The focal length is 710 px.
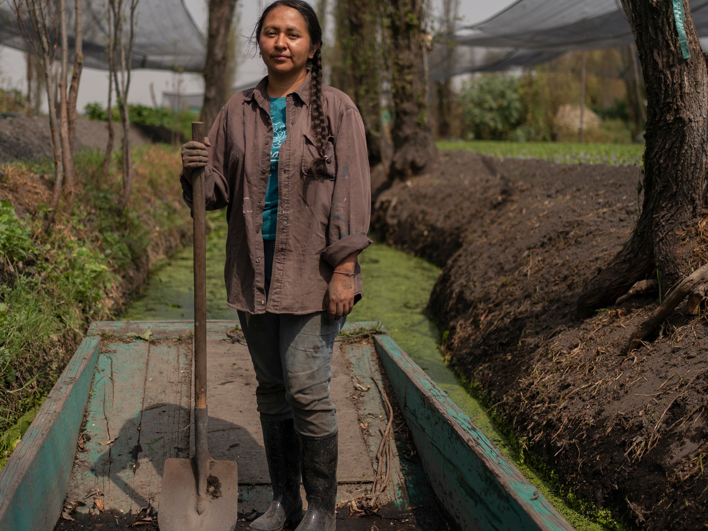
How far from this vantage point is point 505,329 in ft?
12.2

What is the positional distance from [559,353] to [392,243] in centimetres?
501

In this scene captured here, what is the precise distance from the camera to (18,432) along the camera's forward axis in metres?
2.75

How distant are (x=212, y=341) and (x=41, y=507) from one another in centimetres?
154

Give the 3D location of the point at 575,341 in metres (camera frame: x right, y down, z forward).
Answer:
(0.93, 0.32, 3.14)

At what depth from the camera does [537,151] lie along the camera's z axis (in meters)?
11.7

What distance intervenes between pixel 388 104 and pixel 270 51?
9236 millimetres

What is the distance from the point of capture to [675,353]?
2.64m

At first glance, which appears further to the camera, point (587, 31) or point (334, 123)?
point (587, 31)

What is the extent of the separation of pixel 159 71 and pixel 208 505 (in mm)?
14741

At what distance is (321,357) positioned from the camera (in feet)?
6.84

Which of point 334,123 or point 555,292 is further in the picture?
point 555,292

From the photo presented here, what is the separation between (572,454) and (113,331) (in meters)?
2.07

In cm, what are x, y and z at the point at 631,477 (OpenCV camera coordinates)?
(85, 65, 232)

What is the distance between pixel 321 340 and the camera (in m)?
2.08

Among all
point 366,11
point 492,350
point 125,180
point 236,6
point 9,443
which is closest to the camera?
point 9,443

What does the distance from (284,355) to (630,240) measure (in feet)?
6.13

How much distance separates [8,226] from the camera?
3.53m

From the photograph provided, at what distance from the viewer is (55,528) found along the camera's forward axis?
216 cm

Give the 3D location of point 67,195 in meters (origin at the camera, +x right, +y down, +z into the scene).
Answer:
(-2.01, -0.49, 4.81)

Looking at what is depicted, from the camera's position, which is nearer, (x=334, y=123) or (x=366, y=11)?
(x=334, y=123)

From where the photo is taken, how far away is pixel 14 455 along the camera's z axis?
1.93 meters

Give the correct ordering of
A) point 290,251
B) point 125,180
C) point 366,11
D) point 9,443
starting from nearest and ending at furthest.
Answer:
point 290,251
point 9,443
point 125,180
point 366,11
